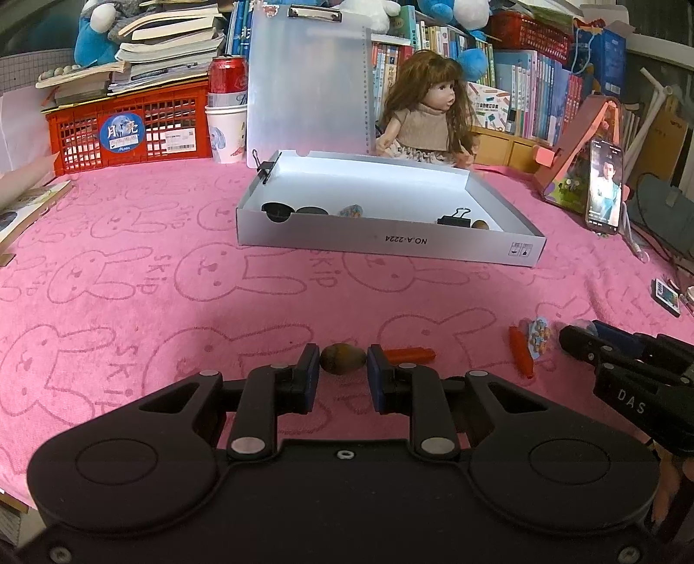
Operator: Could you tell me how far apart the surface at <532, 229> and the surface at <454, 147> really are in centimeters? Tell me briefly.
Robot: Approximately 28.5 cm.
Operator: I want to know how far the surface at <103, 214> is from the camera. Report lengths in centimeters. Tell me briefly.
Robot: The camera is 31.0 cm from the surface at <103, 214>.
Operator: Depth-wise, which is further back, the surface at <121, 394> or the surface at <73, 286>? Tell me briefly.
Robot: The surface at <73, 286> is the more distant one.
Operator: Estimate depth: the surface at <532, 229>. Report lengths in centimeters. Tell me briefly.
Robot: Depth: 30.7 cm.
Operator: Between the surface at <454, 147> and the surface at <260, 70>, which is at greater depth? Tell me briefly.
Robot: It's the surface at <454, 147>.
